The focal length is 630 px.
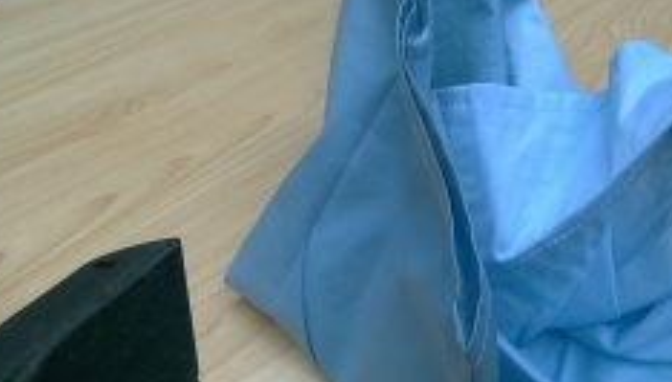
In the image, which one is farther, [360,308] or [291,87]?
[291,87]

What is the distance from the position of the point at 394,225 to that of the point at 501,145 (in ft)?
0.122

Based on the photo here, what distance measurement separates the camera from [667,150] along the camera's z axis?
6.27 inches

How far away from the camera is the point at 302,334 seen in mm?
212

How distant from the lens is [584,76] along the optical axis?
1.088 feet

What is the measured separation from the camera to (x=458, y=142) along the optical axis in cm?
16.3

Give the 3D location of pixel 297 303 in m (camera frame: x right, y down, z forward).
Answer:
(-0.012, 0.038, 0.212)

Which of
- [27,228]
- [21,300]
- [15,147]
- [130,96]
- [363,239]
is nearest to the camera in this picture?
[363,239]

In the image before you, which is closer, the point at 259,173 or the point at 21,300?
the point at 21,300

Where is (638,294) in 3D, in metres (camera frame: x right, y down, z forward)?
(0.086, 0.029, 0.166)

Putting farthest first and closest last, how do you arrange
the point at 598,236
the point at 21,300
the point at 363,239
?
the point at 21,300
the point at 363,239
the point at 598,236

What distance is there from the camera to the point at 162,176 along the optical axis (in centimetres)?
30.5

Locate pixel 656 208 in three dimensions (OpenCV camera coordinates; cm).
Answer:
(8.9, 0.5, 16.2)

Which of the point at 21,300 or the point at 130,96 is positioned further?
the point at 130,96

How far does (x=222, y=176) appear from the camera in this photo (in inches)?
11.83

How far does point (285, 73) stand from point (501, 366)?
0.243 meters

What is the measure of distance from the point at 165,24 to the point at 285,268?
0.249 m

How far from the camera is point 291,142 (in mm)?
314

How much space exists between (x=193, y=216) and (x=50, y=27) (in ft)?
0.690

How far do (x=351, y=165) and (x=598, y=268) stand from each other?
0.257 feet

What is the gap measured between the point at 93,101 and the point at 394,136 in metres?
0.231

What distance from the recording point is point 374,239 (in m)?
0.184

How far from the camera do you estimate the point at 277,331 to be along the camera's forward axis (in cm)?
23.4
